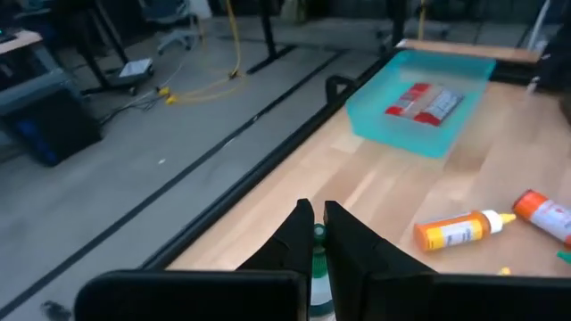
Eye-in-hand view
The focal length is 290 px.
For the bottle at (x=439, y=234), the width is 3 centimeters.
Measured along its longest side, the bottle at (x=439, y=234) is about 12 centimeters.
Checking the bottle at (x=439, y=234) against the teal bin, the farther from the camera turns out to be the teal bin.
